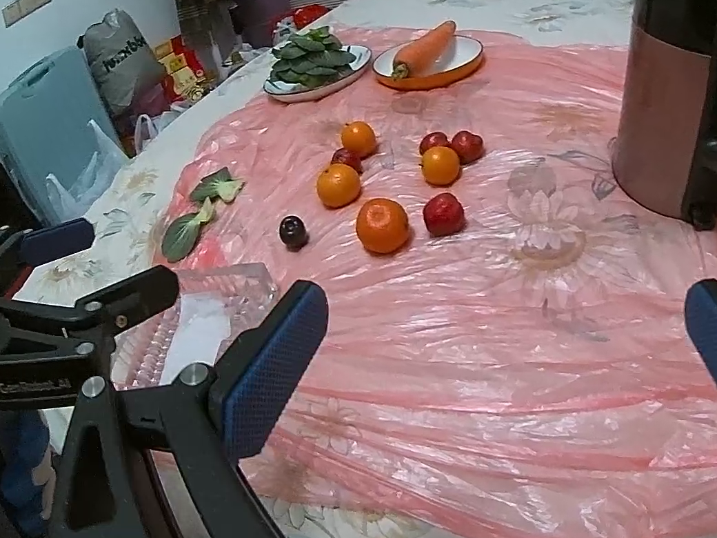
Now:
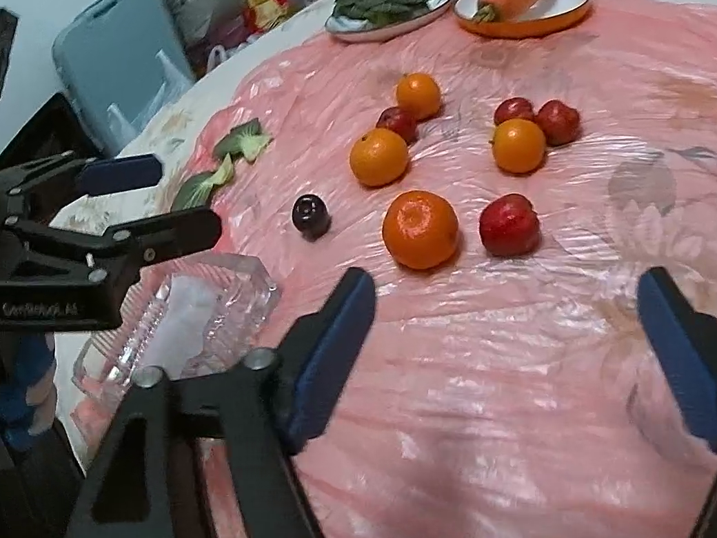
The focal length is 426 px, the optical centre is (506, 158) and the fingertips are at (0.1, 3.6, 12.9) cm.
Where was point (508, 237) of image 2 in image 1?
[444, 220]
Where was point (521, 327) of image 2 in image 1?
[463, 273]
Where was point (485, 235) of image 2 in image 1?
[428, 222]
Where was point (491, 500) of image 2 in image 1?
[464, 369]
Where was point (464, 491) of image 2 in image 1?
[445, 368]
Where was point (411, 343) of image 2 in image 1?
[391, 294]
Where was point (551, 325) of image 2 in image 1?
[483, 269]
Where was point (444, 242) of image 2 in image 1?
[401, 229]
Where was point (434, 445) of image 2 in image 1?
[420, 347]
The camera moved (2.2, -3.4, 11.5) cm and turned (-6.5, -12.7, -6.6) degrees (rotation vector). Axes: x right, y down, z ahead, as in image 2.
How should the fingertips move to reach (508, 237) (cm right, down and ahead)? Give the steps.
Match in image 1: (444, 220)
Lens distortion: small
Corrected for the turn = (444, 220) rotated by (6.5, 12.7, 6.6) degrees = (535, 169)
Shift in y = 169 - 237 = -68 px
Pixels from centre = 169 - 158 = 11 px
Depth = (focal length × move down - pixels from centre × move ahead) / shift = (426 × (-3.4) - 11 × 11.5) / (-68) = (-1448.4 - 126.5) / (-68) = -1574.9 / (-68) = 23.2 cm
Right of the camera = (x - centre x) × depth / focal length = (508 - 506) × 23.2 / 426 = 0.1 cm
Down from the camera = (y - centre y) × depth / focal length = (237 - 158) × 23.2 / 426 = 4.3 cm
Offset = (right, down, depth) - fingertips = (0.1, 4.3, 23.2) - (0.1, 3.6, 12.9) = (0.0, 0.7, 10.3) cm
If I closed now, would that point be between the fingertips? no
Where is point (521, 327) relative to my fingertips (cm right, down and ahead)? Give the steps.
Match in image 1: (463, 273)
Lens distortion: small
Corrected for the turn = (463, 273) rotated by (6.5, 12.7, 6.6) degrees = (548, 222)
Shift in y = 222 - 327 = -105 px
Pixels from centre = 222 - 158 = 64 px
Depth = (focal length × move down - pixels from centre × move ahead) / shift = (426 × (-3.4) - 64 × 11.5) / (-105) = (-1448.4 - 736) / (-105) = -2184.4 / (-105) = 20.8 cm
Right of the camera ≈ 0.8 cm
Down from the camera ≈ 8.7 cm
Offset = (right, down, depth) - fingertips = (0.8, 8.7, 20.8) - (0.1, 3.6, 12.9) = (0.7, 5.1, 7.9) cm
If I closed now, would that point be between the fingertips? no
